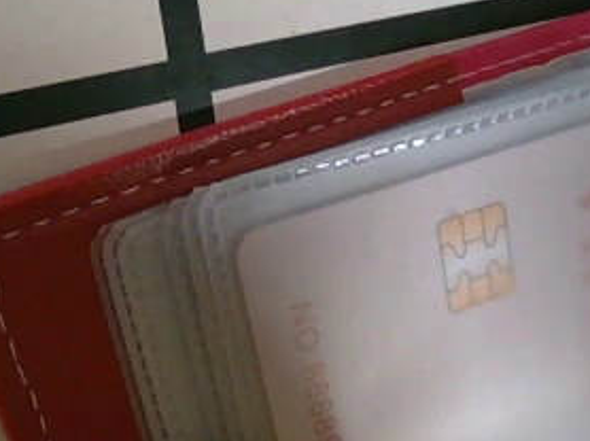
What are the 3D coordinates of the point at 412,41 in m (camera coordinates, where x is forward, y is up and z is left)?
(0.094, 0.020, -0.013)

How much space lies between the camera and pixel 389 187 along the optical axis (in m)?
0.088

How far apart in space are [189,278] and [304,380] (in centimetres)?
1.7

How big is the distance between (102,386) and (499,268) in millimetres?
46

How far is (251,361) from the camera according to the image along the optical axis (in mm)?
88

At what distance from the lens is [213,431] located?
90 millimetres

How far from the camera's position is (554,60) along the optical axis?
3.91 inches

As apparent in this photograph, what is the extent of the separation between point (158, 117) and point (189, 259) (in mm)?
15

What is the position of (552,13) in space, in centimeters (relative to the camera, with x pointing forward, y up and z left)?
(10.2, 2.5, -3.2)

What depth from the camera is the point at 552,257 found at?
0.099 m

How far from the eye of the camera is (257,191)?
0.084 metres

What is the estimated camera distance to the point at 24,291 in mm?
79

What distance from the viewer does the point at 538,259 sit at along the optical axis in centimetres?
9.8

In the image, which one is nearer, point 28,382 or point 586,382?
point 28,382

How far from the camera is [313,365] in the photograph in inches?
3.51

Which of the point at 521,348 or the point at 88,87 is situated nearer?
the point at 88,87

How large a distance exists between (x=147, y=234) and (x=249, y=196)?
11 millimetres

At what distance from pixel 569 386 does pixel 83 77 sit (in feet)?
0.227

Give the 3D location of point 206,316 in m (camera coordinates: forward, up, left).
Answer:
(0.085, -0.010, 0.009)

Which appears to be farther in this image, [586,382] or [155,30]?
[586,382]
